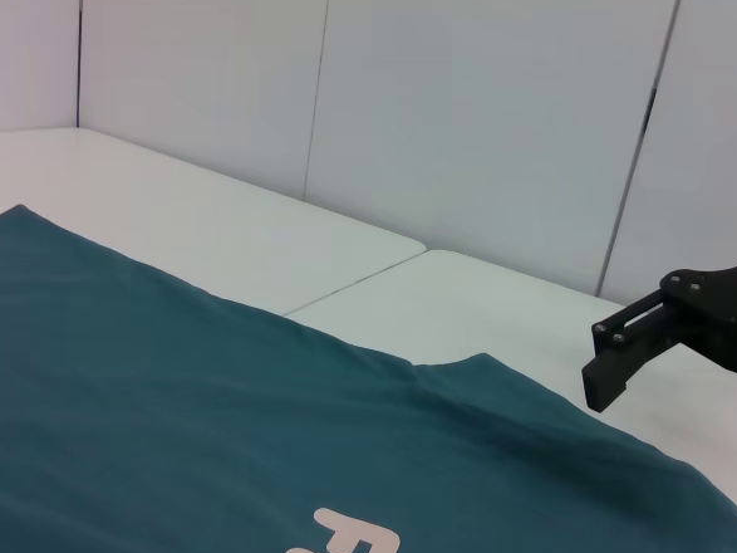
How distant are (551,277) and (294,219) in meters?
0.296

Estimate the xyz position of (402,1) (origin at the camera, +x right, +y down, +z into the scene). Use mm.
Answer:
(37, -303, 847)

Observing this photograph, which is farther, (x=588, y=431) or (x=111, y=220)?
(x=111, y=220)

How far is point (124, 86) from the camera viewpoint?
1049 millimetres

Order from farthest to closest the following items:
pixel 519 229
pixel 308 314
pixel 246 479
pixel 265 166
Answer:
pixel 265 166
pixel 519 229
pixel 308 314
pixel 246 479

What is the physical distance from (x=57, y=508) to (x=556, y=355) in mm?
414

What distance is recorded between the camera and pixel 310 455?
1.419 feet

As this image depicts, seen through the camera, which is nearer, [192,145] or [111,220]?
[111,220]

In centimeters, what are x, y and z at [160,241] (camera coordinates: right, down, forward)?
(-19.9, -3.3, 73.0)

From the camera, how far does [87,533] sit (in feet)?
1.153

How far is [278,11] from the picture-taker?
3.012 ft

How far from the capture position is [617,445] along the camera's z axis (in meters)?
0.494

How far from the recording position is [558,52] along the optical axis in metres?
0.789

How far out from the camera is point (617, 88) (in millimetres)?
775

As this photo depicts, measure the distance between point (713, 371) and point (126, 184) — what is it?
644mm

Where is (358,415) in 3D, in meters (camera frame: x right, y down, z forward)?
(-0.006, 0.084, 0.463)

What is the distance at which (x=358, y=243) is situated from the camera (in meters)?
0.837

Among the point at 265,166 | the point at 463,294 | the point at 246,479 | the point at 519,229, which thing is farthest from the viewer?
the point at 265,166

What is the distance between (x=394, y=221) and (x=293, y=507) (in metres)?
0.562

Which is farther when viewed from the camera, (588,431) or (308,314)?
(308,314)

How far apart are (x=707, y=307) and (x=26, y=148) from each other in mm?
826

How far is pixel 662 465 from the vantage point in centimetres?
47.3

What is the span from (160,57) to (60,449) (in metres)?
0.728
